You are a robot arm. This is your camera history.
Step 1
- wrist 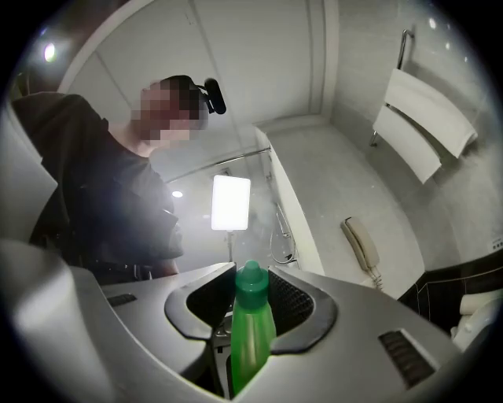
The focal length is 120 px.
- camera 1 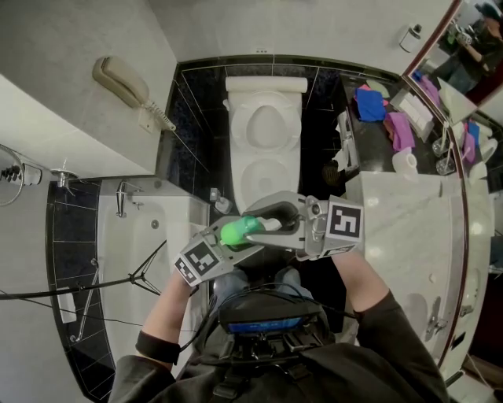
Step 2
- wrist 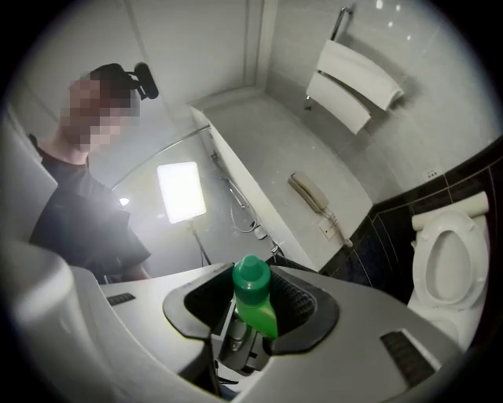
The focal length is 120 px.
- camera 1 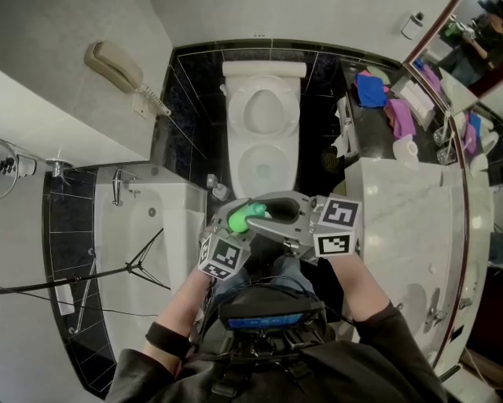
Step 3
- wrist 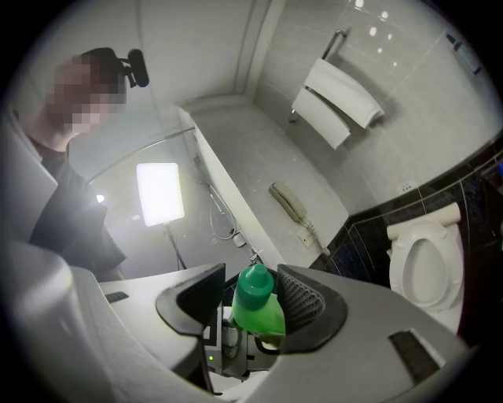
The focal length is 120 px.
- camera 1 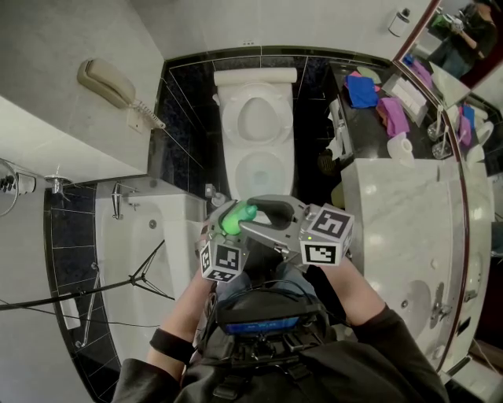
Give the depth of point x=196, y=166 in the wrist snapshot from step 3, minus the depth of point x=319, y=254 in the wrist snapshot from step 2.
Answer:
657mm.
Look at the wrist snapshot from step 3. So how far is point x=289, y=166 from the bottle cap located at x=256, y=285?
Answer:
Approximately 714mm.
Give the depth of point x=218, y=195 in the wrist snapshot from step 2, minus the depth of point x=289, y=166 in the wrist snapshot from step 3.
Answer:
415mm.
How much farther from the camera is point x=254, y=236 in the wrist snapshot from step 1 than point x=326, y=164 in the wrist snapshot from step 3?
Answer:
365mm.
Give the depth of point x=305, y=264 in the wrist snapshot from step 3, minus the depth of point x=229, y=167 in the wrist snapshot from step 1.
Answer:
-664mm.
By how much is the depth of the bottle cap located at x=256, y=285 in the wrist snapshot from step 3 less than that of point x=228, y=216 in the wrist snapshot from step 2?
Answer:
982mm.
